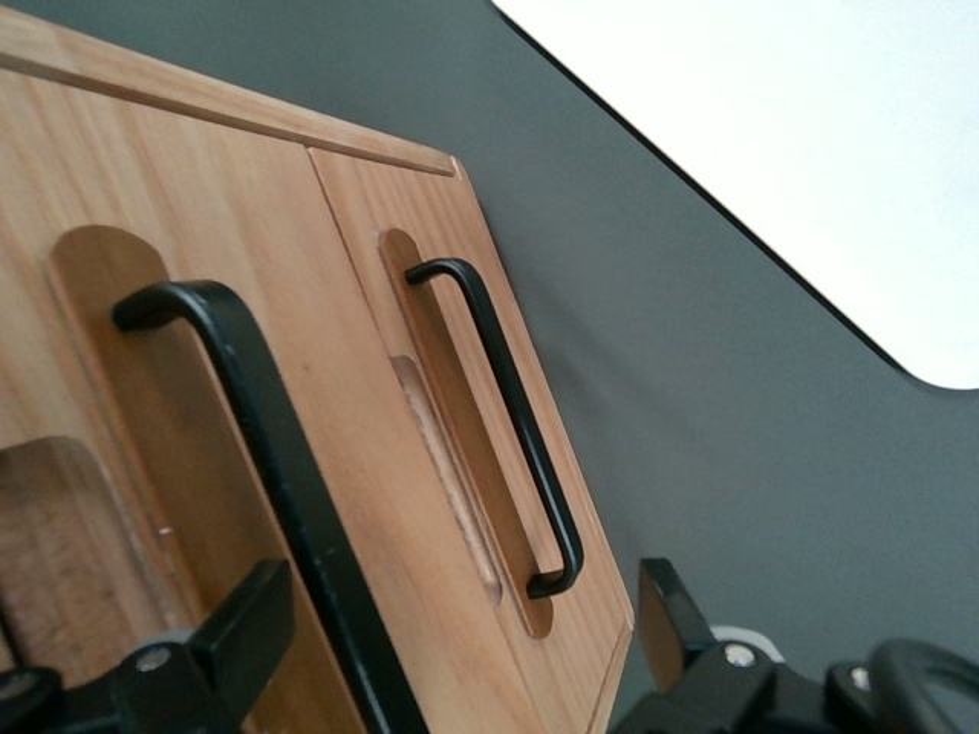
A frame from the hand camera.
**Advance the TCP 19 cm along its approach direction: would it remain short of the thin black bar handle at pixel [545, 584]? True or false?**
false

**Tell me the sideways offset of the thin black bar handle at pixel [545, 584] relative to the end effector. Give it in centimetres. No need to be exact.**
Just about 3 cm right.

